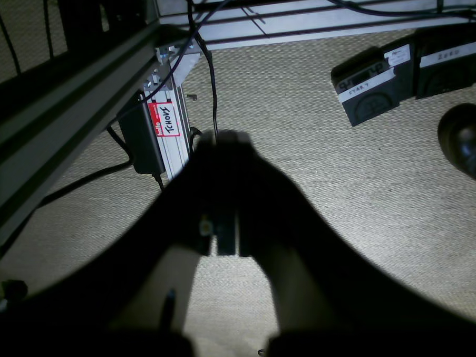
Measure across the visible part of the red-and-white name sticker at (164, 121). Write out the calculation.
Physical size ~ 6.7 cm
Endpoints: (160, 102), (167, 136)
Size in the image = sqrt((167 - 160)**2 + (136 - 102)**2) = 35 px
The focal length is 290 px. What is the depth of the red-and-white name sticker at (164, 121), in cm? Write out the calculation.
Distance = focal length * physical size / size in the image = 290 * 6.7 / 35 = 55.5 cm
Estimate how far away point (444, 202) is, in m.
0.71
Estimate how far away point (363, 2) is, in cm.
42.1
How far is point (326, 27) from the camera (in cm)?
44.7
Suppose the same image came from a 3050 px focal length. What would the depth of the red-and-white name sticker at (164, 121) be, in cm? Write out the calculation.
Distance = focal length * physical size / size in the image = 3050 * 6.7 / 35 = 583.9 cm
